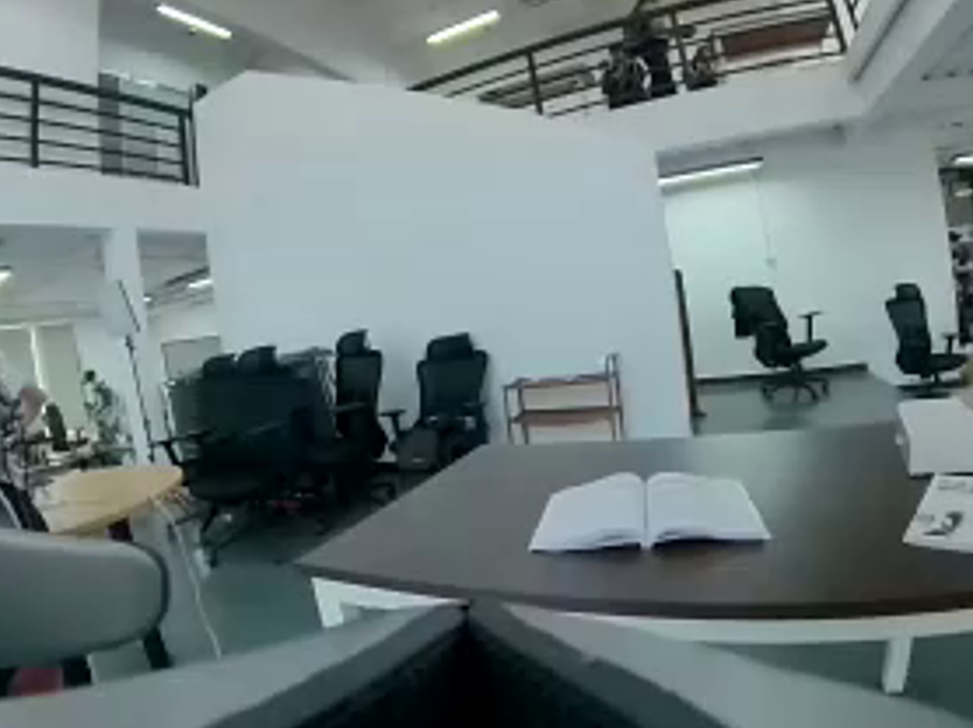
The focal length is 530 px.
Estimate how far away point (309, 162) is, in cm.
425.1
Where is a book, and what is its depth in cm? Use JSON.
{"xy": [673, 505], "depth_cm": 85.5}
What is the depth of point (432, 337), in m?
3.926
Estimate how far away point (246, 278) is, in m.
4.673
